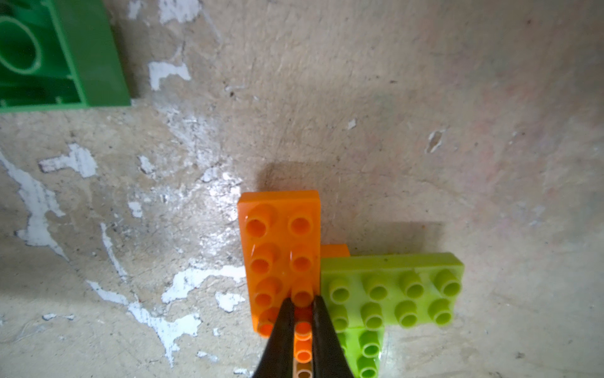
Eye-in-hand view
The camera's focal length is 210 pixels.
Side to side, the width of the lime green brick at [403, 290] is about 0.032 m.
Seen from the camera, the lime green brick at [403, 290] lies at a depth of 0.092 m.
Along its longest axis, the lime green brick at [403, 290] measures 0.061 m.
